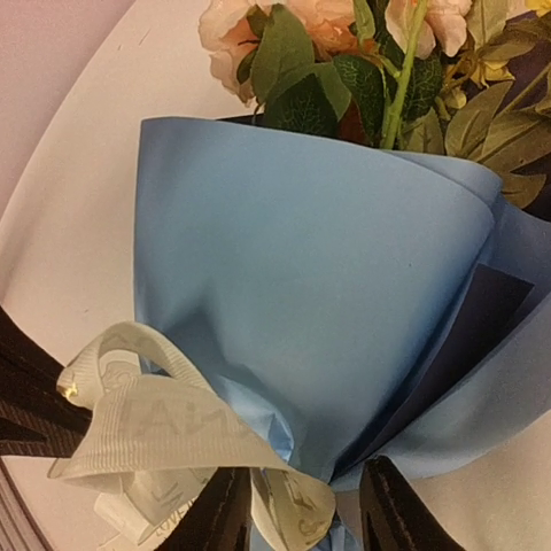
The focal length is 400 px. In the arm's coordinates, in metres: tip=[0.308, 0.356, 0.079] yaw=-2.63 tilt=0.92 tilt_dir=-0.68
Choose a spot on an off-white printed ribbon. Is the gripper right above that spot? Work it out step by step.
Off-white printed ribbon: at (160, 435)
Going straight down, the gripper lands at: (328, 469)
Error right in the picture ≈ -0.017 m
Error up in the picture ≈ 0.009 m
Picture right, in the arm's axes = (cos(yaw), sin(yaw)) = (cos(-2.63), sin(-2.63)) = (-0.872, -0.490)
Picture up, in the arm's axes = (-sin(yaw), cos(yaw)) = (0.490, -0.872)
Move = error right × picture right + error up × picture up = -0.017 × (-0.872, -0.490) + 0.009 × (0.490, -0.872) = (0.019, 0.000) m
Goal = tip + move = (0.308, 0.356) + (0.019, 0.000) = (0.327, 0.356) m
Distance to move = √(0.019² + 0.000²) = 0.019 m
Lined up (within 0.02 m)? 0.019 < 0.02, so yes
